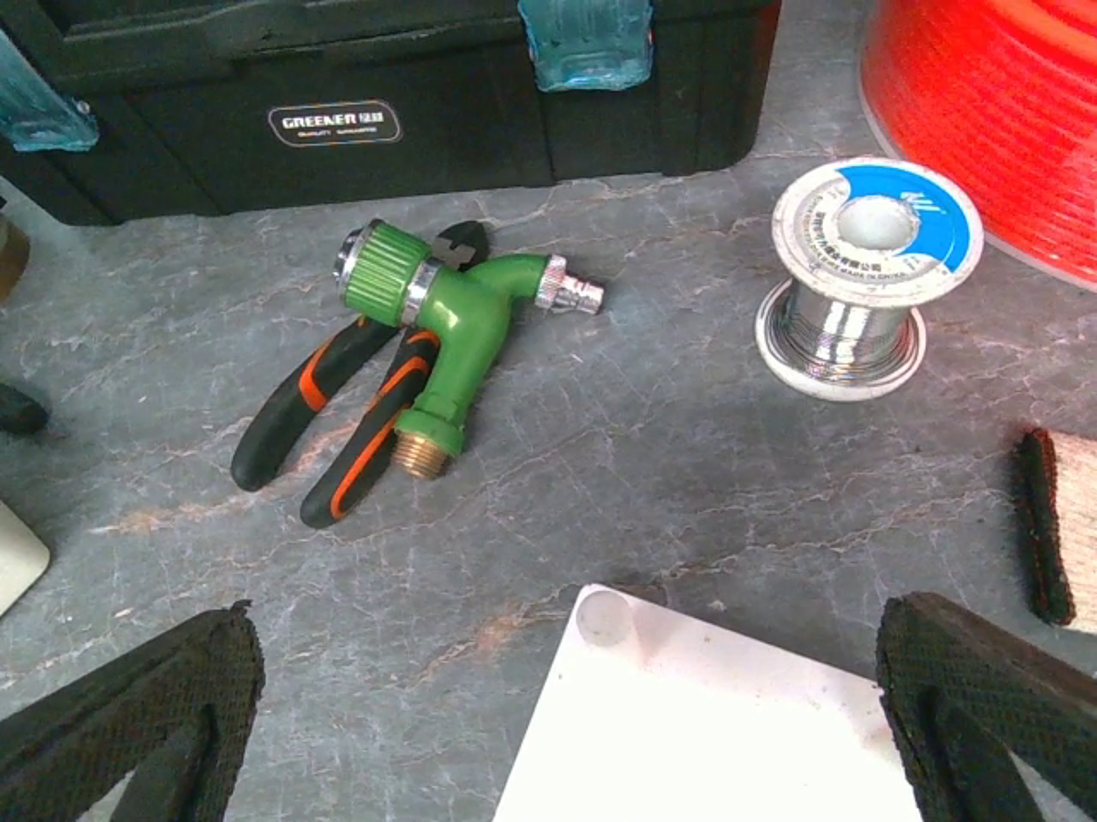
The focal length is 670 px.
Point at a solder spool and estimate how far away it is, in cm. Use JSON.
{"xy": [878, 235], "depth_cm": 21.7}
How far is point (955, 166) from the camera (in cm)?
27.4
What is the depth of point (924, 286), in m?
0.204
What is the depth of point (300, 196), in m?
0.346
